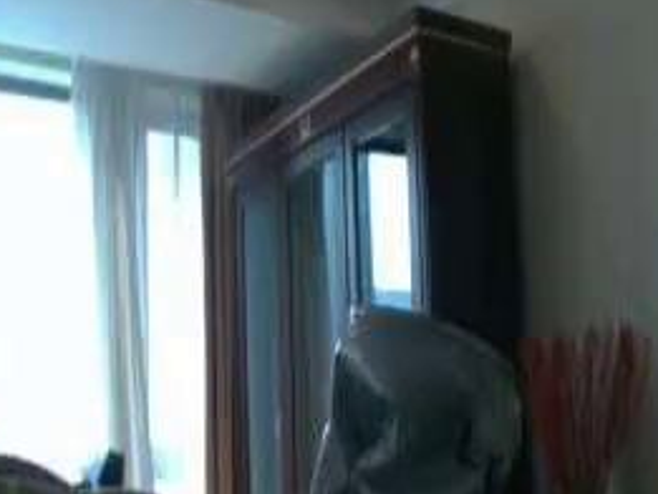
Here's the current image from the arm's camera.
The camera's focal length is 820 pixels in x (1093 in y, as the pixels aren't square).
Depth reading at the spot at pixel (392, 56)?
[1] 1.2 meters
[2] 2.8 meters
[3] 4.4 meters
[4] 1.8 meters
2
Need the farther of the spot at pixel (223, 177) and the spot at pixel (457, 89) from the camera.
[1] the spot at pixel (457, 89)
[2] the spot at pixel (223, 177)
2
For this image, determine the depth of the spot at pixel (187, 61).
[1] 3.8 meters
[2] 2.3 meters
1
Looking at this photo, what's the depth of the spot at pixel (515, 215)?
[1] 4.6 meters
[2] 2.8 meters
2
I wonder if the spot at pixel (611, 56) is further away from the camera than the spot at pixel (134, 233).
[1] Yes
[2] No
2
